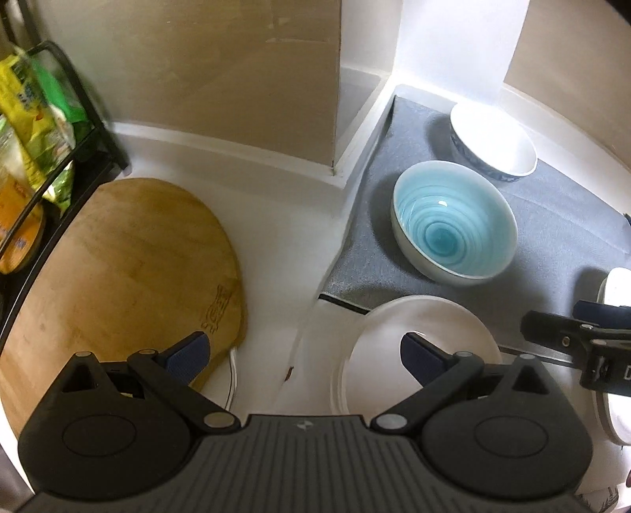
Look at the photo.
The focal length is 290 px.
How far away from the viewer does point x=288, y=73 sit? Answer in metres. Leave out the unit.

0.185

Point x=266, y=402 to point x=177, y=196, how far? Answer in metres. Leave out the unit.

0.240

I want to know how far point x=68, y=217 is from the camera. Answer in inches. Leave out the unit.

11.1

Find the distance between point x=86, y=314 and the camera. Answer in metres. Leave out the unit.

0.231

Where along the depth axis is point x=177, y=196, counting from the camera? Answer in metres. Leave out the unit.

0.310

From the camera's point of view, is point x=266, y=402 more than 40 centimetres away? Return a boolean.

False

